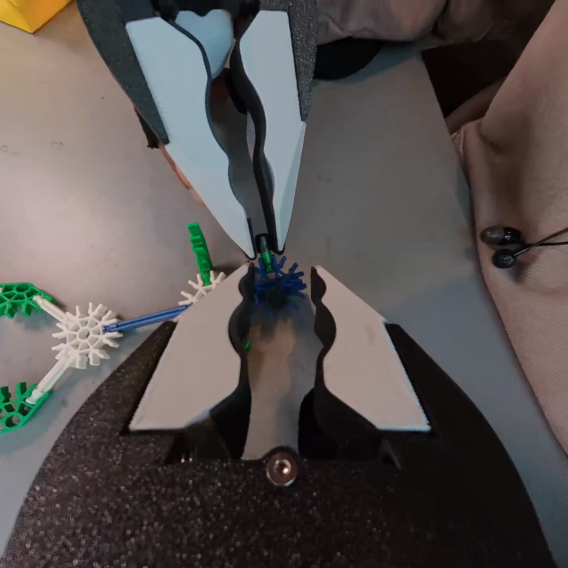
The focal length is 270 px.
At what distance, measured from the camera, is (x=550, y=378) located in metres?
0.143

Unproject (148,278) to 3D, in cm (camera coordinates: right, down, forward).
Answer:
(-9.0, -0.3, 18.0)

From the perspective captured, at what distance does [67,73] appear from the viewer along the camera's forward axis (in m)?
0.243

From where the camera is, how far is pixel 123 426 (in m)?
0.062

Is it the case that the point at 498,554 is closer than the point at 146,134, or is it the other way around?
the point at 498,554

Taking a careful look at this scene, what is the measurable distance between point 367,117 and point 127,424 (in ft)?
0.869

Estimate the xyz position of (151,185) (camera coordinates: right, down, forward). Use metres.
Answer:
(-0.098, -0.072, 0.206)

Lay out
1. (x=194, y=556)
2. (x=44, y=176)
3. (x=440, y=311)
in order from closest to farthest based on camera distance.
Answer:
1. (x=194, y=556)
2. (x=440, y=311)
3. (x=44, y=176)

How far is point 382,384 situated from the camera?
0.237ft

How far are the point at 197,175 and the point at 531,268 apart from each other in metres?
0.184

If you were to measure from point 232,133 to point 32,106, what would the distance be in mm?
164

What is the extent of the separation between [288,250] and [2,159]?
226mm

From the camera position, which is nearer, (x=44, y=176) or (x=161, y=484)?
(x=161, y=484)

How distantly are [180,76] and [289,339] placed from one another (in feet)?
0.452

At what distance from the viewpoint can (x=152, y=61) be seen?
0.111 meters

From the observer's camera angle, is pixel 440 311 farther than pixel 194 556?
Yes

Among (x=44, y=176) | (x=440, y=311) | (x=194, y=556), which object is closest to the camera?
(x=194, y=556)

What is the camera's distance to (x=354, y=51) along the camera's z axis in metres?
0.242

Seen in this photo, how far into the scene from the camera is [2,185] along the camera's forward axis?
0.203 meters

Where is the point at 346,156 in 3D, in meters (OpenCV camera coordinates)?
(0.049, -0.099, 0.219)

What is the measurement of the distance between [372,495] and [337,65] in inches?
11.72

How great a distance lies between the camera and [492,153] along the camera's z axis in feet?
0.652

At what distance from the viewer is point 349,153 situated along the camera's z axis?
220 millimetres
